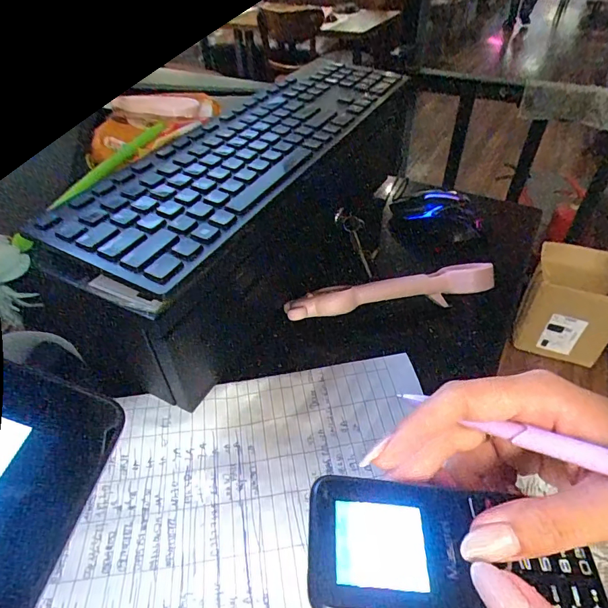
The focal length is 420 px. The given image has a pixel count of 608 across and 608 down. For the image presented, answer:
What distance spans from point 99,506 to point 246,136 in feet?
0.996

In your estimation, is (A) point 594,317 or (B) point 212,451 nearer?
(B) point 212,451

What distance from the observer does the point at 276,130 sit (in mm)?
389

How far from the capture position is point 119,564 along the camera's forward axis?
0.785 feet

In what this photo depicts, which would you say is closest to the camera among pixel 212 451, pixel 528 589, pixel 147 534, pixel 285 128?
pixel 528 589

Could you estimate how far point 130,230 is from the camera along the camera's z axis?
0.914 feet

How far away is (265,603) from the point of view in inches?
8.92

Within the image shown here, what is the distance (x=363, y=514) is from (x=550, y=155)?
1.476 metres

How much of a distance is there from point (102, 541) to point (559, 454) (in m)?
0.247

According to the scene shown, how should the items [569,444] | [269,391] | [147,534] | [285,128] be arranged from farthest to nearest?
[285,128] → [269,391] → [147,534] → [569,444]

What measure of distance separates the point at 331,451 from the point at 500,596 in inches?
6.14

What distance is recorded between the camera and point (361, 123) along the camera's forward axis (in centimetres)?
41.9

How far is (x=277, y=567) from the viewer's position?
0.242 metres

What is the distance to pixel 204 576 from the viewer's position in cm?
23.7

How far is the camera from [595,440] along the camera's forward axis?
17.1cm

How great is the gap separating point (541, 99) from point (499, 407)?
1334 mm

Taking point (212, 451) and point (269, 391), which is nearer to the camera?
point (212, 451)

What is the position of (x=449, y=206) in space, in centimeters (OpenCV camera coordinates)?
(16.4, -10.9, 47.7)

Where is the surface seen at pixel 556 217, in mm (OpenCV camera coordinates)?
(873, -299, 1466)

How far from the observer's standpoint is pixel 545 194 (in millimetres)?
1419

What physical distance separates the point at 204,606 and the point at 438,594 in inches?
5.30

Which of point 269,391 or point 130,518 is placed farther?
point 269,391

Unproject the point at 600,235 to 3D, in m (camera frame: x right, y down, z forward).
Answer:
(1.099, -0.253, 1.574)
